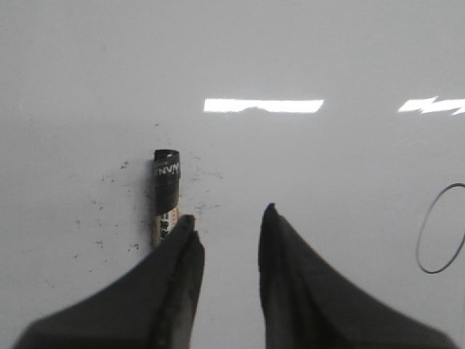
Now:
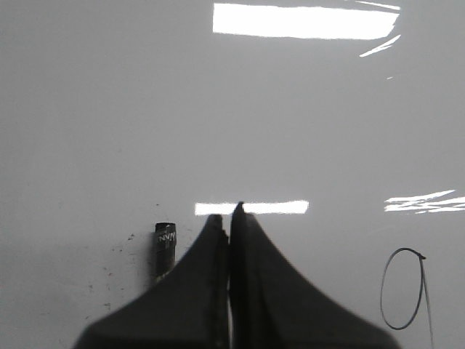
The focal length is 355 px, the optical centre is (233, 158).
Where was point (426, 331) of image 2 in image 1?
[463, 275]
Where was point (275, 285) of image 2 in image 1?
on the gripper
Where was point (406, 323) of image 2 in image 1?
[443, 265]
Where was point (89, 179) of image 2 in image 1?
[64, 91]
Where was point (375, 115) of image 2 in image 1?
[448, 11]
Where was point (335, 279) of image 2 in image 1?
[369, 218]
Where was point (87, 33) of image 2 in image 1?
out of view
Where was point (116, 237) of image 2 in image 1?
[106, 165]
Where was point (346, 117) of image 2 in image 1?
[410, 13]
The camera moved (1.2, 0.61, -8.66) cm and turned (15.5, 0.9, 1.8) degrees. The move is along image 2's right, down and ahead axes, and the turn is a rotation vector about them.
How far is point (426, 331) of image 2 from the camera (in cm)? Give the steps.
Same point in image 1: (463, 275)
Lens distortion: small
With the camera's turn undone = (463, 275) rotated by (-15.5, -0.9, -1.8) degrees = (492, 384)
Parallax in x = 492 - 426 = 66 px
Pixels from centre = 492 - 233 = 259 px
Depth = (focal length * move right - pixels from centre * move ahead) / parallax = (355 * 1.2 - 259 * (-8.66)) / 66 = (426 - (-2242.94)) / 66 = 2668.94 / 66 = 40.4 cm
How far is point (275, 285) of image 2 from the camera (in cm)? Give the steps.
Same point in image 1: it moves with the camera, so can't triangulate
Depth ~ 7.7 cm
